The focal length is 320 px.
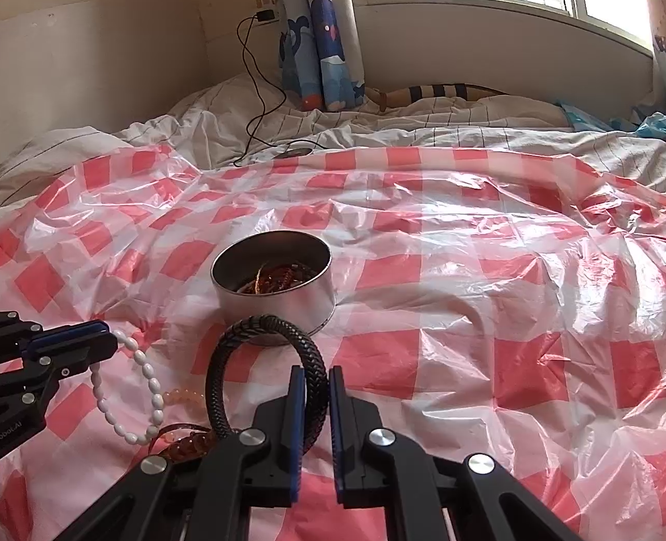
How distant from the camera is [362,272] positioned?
298 millimetres

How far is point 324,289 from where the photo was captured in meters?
0.241

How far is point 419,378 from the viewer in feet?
0.601

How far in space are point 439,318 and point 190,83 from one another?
1.207m

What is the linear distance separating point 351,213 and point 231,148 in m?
0.536

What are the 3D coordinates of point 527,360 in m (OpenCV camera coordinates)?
(0.133, 0.058, 0.180)

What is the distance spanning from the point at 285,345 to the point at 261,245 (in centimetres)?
10.4

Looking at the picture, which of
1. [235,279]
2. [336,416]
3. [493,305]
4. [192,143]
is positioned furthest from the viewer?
[192,143]

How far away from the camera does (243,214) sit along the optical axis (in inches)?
16.55

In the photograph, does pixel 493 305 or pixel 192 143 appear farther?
pixel 192 143

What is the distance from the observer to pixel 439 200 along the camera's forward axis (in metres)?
0.406

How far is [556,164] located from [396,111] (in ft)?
1.787

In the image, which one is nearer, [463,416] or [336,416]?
[336,416]

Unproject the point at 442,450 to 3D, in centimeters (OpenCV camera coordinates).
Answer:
(6.2, 9.7, 14.7)

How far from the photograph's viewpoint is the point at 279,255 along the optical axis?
11.62 inches

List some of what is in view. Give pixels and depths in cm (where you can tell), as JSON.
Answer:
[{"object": "blue cartoon curtain", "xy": [320, 30], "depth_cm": 71.3}, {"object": "pale peach bead string", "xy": [183, 397]}, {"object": "black braided bracelet", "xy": [263, 329]}, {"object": "black charging cable", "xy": [264, 95]}, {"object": "tin", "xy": [271, 288]}]

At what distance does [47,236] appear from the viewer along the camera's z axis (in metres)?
0.287

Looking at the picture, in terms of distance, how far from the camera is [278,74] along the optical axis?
0.944 m
